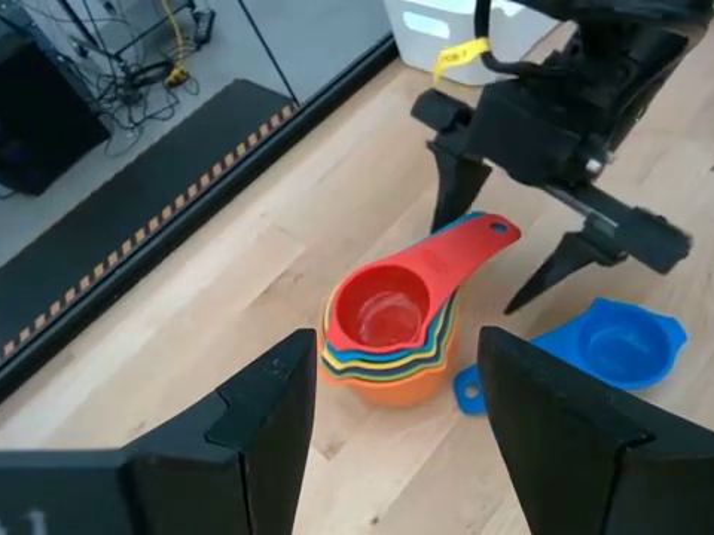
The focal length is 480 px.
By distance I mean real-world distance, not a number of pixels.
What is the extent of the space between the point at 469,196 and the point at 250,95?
2.06m

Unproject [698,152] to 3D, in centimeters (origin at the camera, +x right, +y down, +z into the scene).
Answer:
(26.3, -8.9, 36.9)

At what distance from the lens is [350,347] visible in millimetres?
272

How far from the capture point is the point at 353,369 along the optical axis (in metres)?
0.27

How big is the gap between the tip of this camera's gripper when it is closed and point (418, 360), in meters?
0.16

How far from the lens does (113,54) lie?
2.58m

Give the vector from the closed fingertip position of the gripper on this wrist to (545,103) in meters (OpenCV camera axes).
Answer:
(0.083, -0.101, 0.129)

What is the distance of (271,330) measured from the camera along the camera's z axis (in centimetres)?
37.3

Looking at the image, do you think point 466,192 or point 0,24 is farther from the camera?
point 0,24

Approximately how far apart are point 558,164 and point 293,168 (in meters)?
0.30

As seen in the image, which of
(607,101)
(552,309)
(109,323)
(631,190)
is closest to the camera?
(607,101)

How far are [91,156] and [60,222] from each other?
40.5cm

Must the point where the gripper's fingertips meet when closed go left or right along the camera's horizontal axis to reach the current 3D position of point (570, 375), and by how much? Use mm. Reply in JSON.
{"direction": "right", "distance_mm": 25}

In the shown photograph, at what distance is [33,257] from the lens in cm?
189.7

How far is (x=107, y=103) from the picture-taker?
7.862 ft

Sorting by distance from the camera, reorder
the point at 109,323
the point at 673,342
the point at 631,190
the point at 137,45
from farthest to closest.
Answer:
the point at 137,45 > the point at 109,323 > the point at 631,190 > the point at 673,342

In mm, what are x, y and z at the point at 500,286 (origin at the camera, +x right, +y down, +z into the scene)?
(103, 13, 346)

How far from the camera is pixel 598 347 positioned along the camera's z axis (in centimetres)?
29.5

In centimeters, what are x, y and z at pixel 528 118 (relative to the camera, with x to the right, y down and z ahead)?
(8.0, -7.0, 22.4)

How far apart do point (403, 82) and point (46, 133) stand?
215.3 centimetres

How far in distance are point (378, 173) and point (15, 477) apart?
1.394 ft

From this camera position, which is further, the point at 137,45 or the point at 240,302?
the point at 137,45

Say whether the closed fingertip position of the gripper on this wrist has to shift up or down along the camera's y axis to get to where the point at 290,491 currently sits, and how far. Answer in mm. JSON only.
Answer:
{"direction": "down", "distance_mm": 18}

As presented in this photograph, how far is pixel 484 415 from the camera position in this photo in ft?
0.97

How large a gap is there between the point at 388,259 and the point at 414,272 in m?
0.02

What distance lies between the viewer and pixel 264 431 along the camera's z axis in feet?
0.21

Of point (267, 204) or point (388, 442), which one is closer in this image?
point (388, 442)
